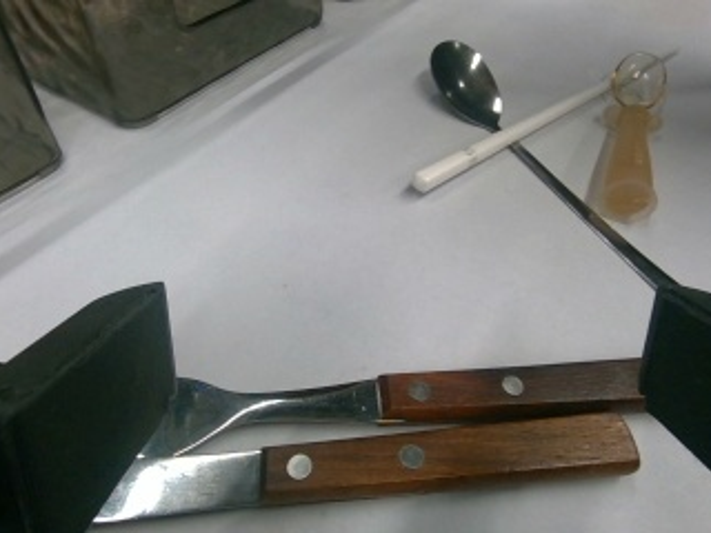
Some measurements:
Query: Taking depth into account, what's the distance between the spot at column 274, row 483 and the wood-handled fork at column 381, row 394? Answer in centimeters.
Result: 3.6
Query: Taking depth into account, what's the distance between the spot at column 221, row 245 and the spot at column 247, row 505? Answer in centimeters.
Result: 9.0
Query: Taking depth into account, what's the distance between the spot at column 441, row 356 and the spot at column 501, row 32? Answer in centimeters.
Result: 24.8
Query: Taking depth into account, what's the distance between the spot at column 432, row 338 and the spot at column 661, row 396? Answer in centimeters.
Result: 8.1
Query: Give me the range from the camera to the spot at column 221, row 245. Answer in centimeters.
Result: 17.3
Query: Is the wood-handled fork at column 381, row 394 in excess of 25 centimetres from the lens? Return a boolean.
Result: false
